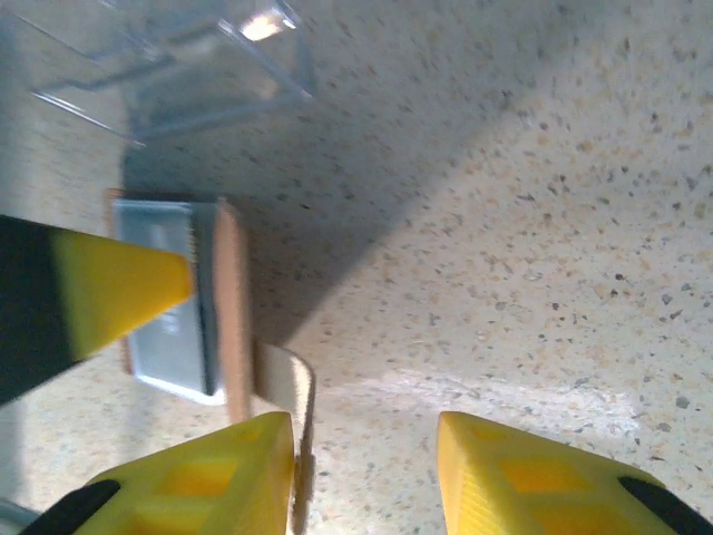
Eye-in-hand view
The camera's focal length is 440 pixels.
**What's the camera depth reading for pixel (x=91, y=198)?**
23.9cm from the camera.

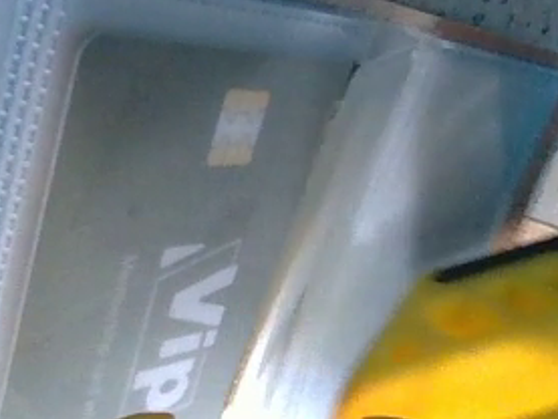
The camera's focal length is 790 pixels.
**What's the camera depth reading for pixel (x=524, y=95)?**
18.8cm from the camera.

